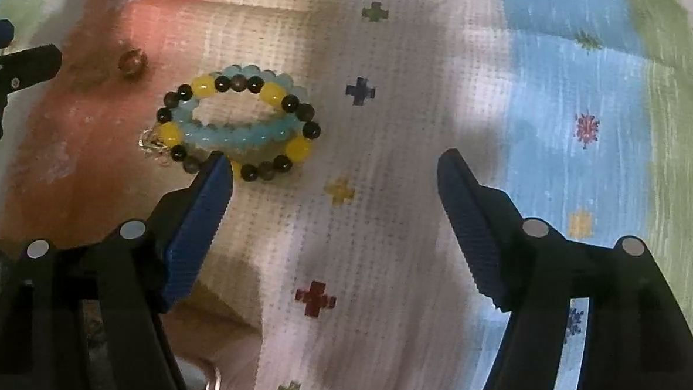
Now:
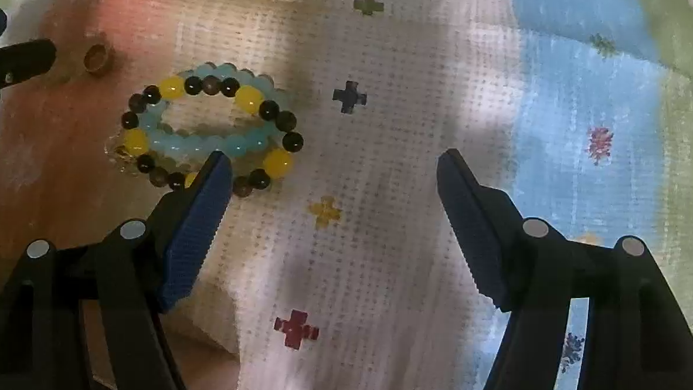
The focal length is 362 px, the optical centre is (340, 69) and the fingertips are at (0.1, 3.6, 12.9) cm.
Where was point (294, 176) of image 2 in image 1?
[313, 161]
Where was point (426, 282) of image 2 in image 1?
[433, 253]
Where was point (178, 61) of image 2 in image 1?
[206, 64]
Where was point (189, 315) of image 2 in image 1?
[214, 291]
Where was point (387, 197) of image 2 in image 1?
[395, 177]
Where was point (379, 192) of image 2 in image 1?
[387, 172]
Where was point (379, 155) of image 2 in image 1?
[387, 140]
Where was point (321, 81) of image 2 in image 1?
[335, 77]
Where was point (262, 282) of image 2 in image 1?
[284, 256]
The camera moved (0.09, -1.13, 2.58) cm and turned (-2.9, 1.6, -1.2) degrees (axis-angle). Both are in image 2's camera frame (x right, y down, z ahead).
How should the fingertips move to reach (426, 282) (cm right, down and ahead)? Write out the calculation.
In image 1: (433, 253)
Lens distortion: too large to triangulate
Depth ~ 13.8 cm
Right of the camera ~ 3.9 cm
Down from the camera ~ 9.5 cm
From the fingertips = (right, down, depth) - fingertips = (3.9, 9.5, 13.8) - (0.1, 3.6, 12.9) = (3.8, 5.9, 0.9) cm
Between the fingers? no
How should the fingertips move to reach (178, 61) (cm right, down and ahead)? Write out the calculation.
In image 1: (206, 64)
Lens distortion: small
Without the rotation = (206, 64) rotated by (2.9, -1.6, 1.2) degrees = (194, 43)
Shift in y = 43 - 61 = -18 px
Pixels from centre = 43 - 69 = -26 px
Depth = (focal length * move down - pixels from centre * move ahead) / shift = (362 * (-1.13) - (-26) * 2.58) / (-18) = (-409.06 - (-67.08)) / (-18) = -341.98 / (-18) = 19.0 cm
Right of the camera ~ -9.2 cm
Down from the camera ~ -0.5 cm
From the fingertips = (right, down, depth) - fingertips = (-9.2, -0.5, 19.0) - (0.1, 3.6, 12.9) = (-9.3, -4.1, 6.1) cm
Between the fingers? no
